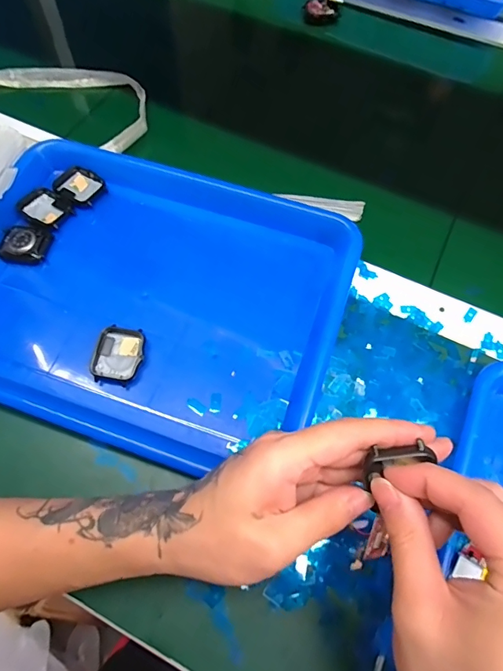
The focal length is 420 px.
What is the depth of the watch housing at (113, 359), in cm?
34.6
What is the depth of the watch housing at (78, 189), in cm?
42.3
